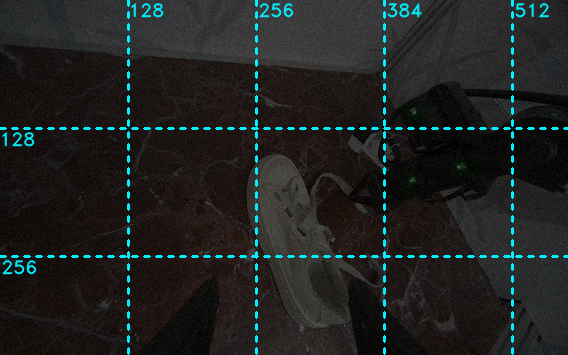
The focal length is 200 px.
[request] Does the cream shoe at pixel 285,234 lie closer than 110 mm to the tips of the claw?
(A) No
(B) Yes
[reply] (A)
